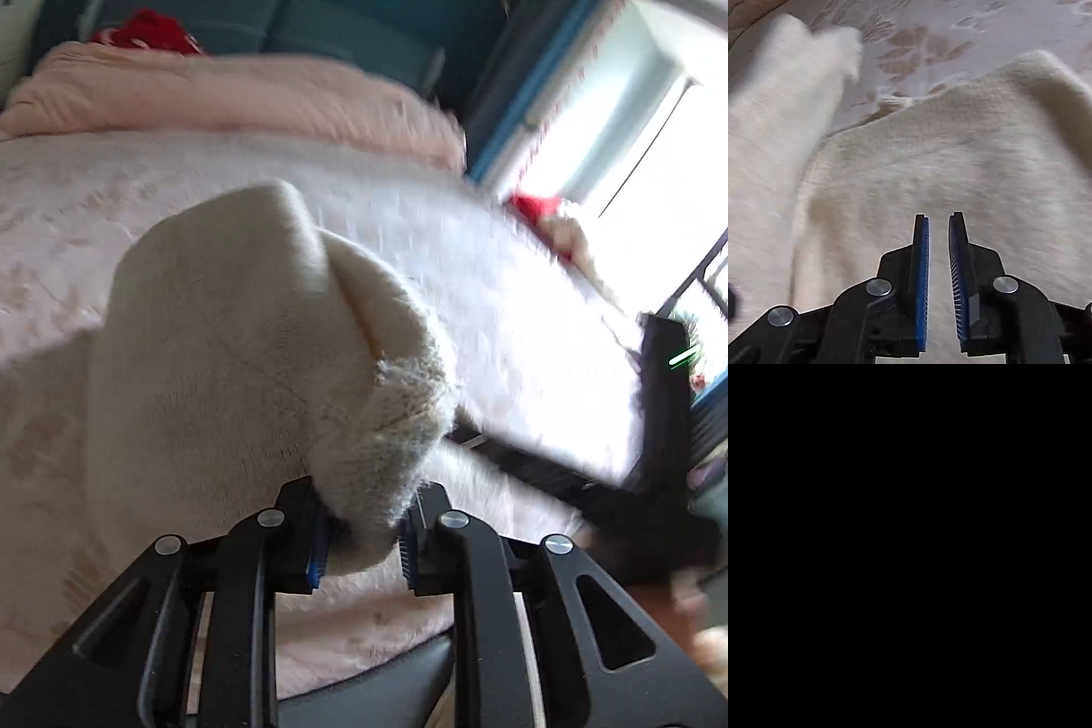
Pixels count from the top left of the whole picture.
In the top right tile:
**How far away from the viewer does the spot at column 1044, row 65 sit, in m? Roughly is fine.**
0.23 m.

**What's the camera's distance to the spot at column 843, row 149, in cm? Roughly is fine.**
33 cm.

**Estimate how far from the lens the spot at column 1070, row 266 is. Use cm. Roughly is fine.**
17 cm.

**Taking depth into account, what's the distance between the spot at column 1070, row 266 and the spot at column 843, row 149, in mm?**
245 mm.

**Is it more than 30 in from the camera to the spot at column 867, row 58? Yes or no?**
No.

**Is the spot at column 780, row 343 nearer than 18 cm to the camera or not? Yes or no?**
Yes.

